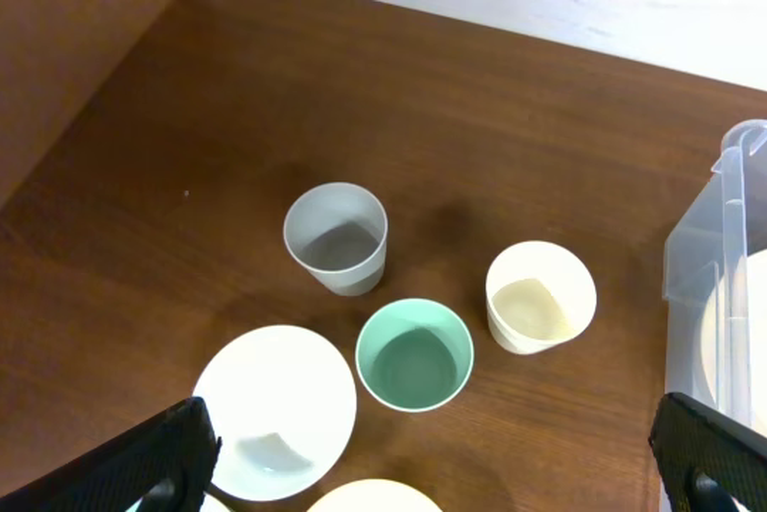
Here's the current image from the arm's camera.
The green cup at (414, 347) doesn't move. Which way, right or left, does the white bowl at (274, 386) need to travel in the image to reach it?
right

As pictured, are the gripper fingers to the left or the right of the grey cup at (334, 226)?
right

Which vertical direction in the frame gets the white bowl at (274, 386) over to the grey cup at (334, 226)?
up

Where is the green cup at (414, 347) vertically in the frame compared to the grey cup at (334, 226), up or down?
down

